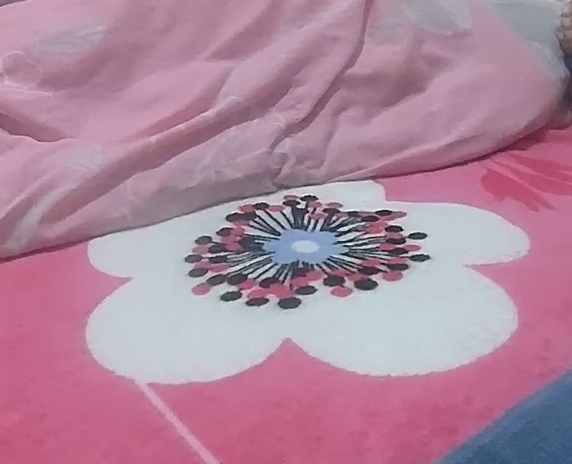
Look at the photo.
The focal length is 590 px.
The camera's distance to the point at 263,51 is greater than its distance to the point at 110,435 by 23.9 centimetres.
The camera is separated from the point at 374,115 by 44.2 centimetres.
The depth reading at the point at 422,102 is 45.9 centimetres.
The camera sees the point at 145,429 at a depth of 20.4 centimetres.
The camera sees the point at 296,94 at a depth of 42.5 centimetres.
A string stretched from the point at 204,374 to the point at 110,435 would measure 4.6 centimetres.
